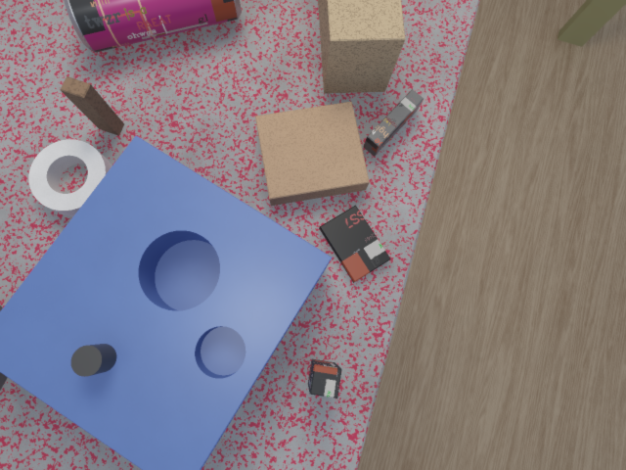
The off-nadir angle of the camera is 12°.
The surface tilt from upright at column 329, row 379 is 90°.
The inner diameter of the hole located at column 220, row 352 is 33 mm.
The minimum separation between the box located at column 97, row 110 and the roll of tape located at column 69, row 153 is 19 mm.
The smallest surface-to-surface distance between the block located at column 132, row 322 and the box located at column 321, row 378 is 28 mm.
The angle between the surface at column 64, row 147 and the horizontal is 0°.
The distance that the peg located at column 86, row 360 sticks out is 23 mm.
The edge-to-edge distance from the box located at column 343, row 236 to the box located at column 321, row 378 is 64 mm.
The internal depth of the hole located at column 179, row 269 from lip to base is 35 mm.
